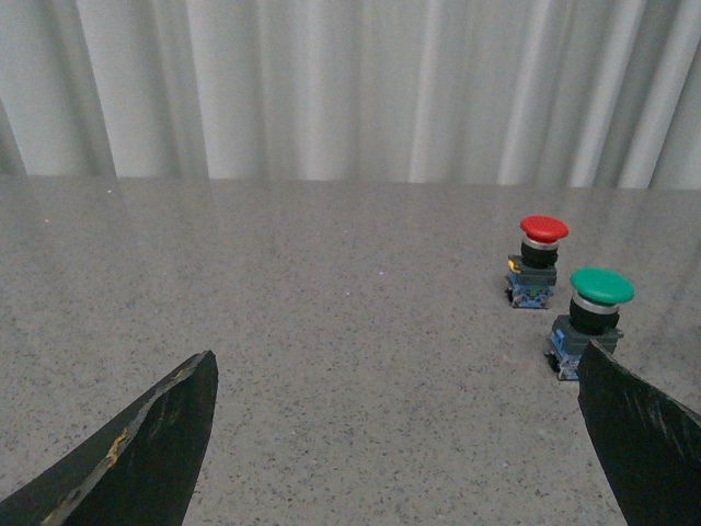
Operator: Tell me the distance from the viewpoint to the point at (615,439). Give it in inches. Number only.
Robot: 3.4
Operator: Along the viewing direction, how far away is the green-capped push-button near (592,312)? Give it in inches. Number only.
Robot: 11.2
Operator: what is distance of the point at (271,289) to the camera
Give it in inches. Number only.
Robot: 16.2
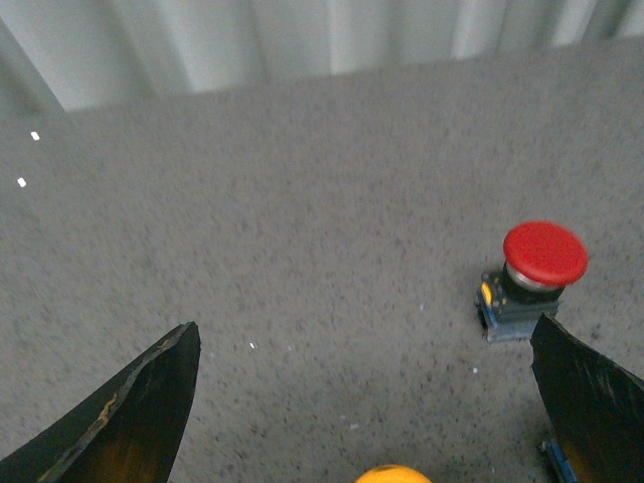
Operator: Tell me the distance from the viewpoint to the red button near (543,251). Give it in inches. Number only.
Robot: 7.6
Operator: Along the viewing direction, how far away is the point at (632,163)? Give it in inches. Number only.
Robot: 12.9
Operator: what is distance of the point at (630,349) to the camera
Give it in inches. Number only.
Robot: 9.2
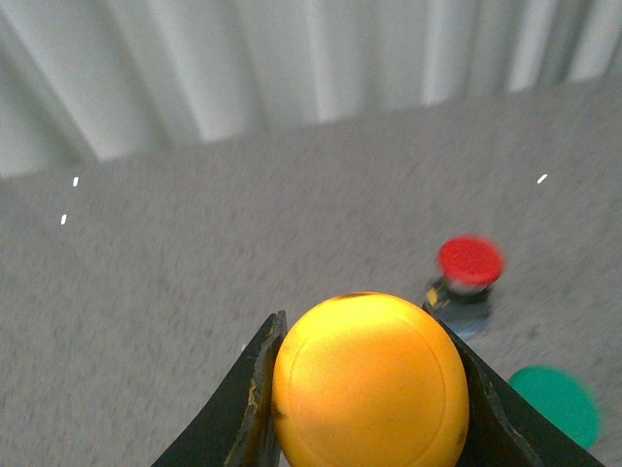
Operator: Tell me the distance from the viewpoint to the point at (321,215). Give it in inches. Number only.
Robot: 15.5
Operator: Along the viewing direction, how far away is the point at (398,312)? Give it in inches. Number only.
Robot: 3.1
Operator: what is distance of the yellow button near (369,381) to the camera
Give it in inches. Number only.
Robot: 2.8
